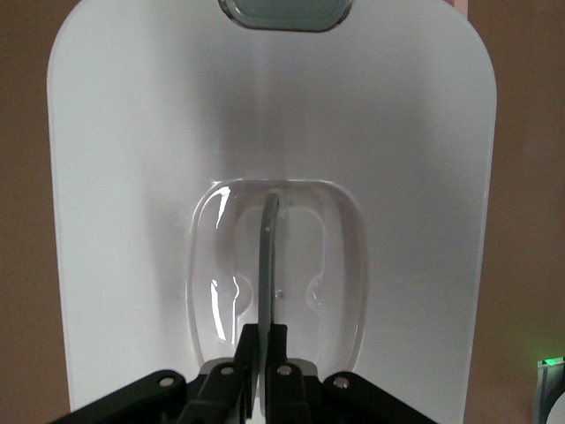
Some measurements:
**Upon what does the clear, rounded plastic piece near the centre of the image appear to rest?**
A white, round-cornered board

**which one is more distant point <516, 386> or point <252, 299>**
point <516, 386>

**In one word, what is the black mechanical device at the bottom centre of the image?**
Gripper

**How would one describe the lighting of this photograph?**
The lighting is rather dim and uneven, with bright reflections on the clear plastic.

